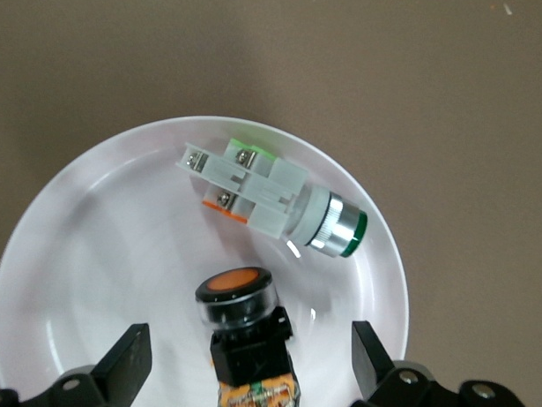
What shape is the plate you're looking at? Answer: The plate is round.
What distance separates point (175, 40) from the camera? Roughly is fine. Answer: 6 in.
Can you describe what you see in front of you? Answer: I see two push-button switches, one with a green end and one with an orange top, on a white plate against a plain brownish surface, with my dark gripper fingers at the bottom of the view.
